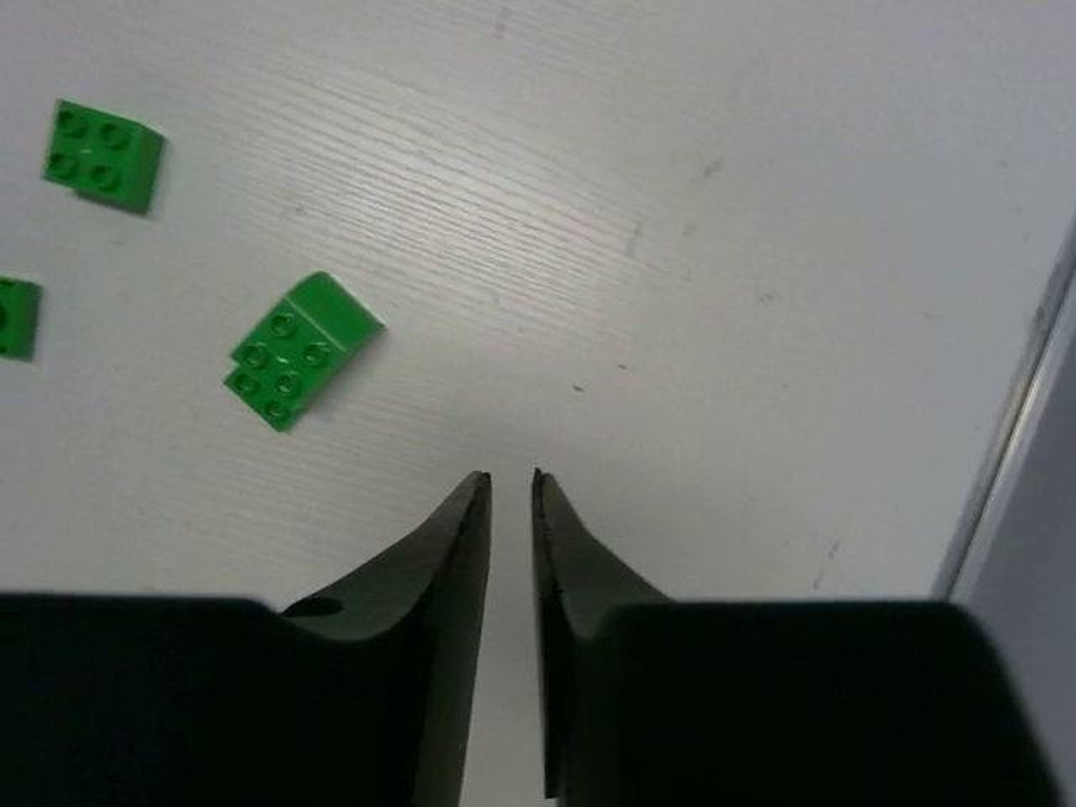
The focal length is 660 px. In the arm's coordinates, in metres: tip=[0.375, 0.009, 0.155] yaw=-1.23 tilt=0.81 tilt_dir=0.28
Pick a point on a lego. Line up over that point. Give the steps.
Lego: at (103, 155)
Going straight down, the gripper lands at: (503, 425)
Offset right in the picture ≈ -0.155 m
Offset up in the picture ≈ 0.106 m
Picture right, in the arm's axes = (cos(yaw), sin(yaw)) = (cos(-1.23), sin(-1.23)) = (0.334, -0.942)
Picture up, in the arm's axes = (-sin(yaw), cos(yaw)) = (0.942, 0.334)
Move = offset right × picture right + offset up × picture up = -0.155 × (0.334, -0.942) + 0.106 × (0.942, 0.334) = (0.048, 0.181) m
Goal = tip + move = (0.375, 0.009) + (0.048, 0.181) = (0.423, 0.190) m
Length of the move = √(0.048² + 0.181²) = 0.187 m
Lined up before moving (within 0.02 m)? 0.187 ≥ 0.02, so no
